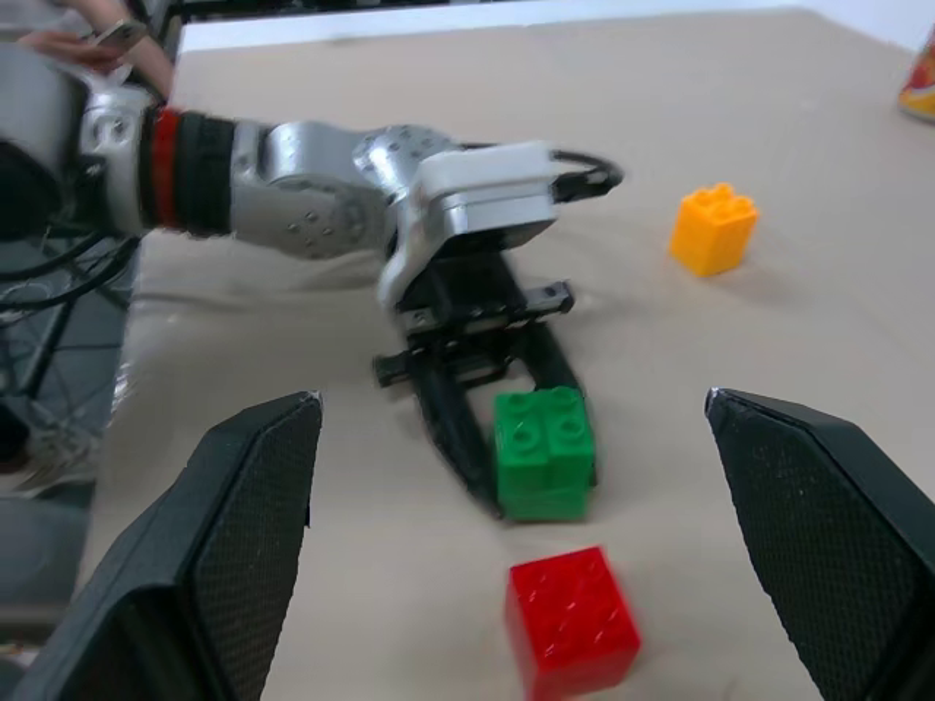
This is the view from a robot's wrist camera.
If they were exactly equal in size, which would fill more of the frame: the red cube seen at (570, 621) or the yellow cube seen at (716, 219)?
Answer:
the red cube
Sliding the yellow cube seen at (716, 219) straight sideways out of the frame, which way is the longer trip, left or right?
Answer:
left
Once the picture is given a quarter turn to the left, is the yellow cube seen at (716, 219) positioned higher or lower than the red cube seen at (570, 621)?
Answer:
higher
